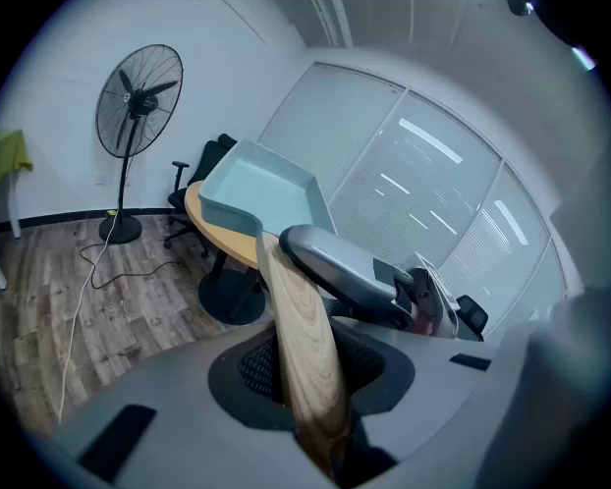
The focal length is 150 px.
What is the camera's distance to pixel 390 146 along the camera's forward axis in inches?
38.25

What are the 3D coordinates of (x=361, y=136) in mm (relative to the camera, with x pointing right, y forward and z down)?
(467, 1030, -890)

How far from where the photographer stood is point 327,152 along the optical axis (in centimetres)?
114.6

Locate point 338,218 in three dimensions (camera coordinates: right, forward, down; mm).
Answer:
(272, 1201, -216)

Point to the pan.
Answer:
[259, 192]

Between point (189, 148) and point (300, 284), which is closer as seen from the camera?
point (300, 284)

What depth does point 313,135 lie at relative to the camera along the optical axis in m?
1.16

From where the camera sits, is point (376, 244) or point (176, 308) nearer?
point (176, 308)

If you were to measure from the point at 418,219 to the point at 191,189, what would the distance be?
4.793ft

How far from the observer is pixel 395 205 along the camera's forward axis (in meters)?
1.03

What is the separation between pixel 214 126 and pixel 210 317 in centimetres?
161.0

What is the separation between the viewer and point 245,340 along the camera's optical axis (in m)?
0.07

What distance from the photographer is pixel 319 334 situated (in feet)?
0.27

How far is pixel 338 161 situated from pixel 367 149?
261 millimetres

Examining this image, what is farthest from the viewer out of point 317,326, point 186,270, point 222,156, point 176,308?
point 222,156

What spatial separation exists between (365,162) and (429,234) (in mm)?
761

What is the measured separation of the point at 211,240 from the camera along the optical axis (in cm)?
41.8

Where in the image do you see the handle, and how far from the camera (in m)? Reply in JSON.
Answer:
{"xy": [301, 335], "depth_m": 0.078}

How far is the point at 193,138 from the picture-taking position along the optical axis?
3.206ft
